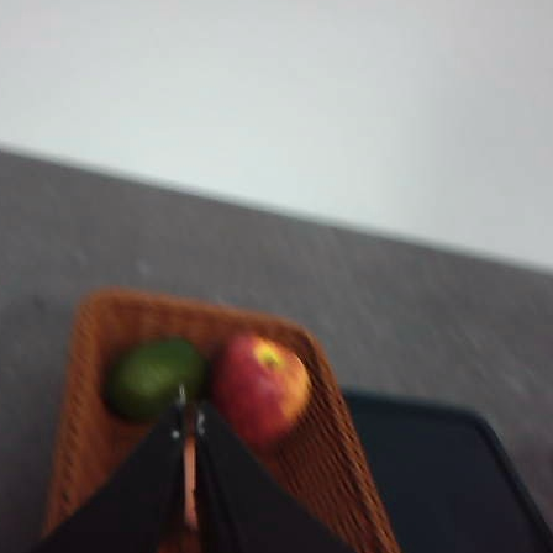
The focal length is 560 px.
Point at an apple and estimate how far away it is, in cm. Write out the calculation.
Position in the image: (262, 386)
Endpoints: (226, 342), (294, 427)
Size in pixels = sqrt((294 - 226)^2 + (427 - 342)^2) = 109 px
True size: about 7.6 cm
Depth = focal length * true size / size in pixels = 560 * 7.6 / 109 = 39.0 cm
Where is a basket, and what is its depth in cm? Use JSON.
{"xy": [108, 341], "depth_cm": 42.3}
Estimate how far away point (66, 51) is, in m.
0.640
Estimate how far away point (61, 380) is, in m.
0.432
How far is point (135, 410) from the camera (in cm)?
38.1
